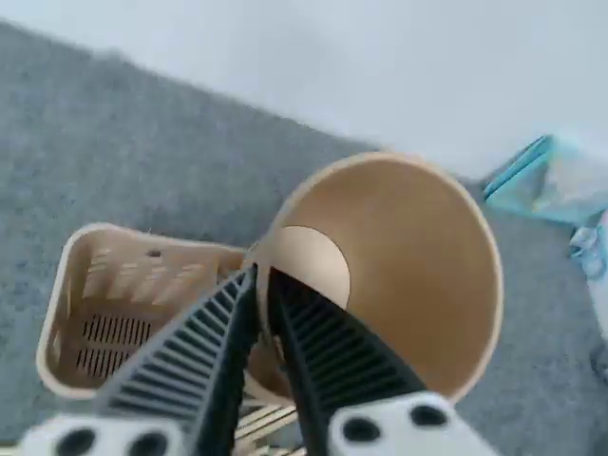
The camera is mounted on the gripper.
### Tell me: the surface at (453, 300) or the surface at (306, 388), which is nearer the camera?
surface at (306, 388)

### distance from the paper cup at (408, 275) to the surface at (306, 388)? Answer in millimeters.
103

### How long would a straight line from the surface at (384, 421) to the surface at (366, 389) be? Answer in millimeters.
11

